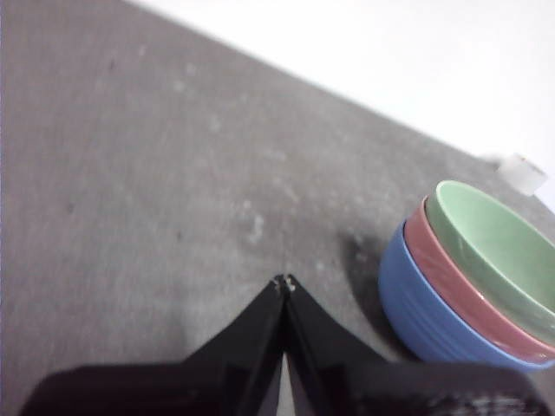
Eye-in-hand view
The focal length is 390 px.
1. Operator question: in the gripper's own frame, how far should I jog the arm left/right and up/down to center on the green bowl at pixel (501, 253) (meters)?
0.20 to the right and 0.10 down
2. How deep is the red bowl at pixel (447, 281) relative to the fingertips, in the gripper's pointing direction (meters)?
0.12
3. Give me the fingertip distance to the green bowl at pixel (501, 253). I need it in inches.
12
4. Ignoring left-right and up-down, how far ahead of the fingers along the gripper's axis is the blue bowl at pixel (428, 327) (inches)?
5
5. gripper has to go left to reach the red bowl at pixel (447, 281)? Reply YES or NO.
NO
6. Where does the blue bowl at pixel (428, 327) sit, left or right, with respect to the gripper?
right
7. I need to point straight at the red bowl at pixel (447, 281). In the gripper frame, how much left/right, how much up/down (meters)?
0.11 to the right and 0.06 down
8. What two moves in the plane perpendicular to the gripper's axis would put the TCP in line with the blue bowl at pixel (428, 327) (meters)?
0.10 to the right and 0.10 down
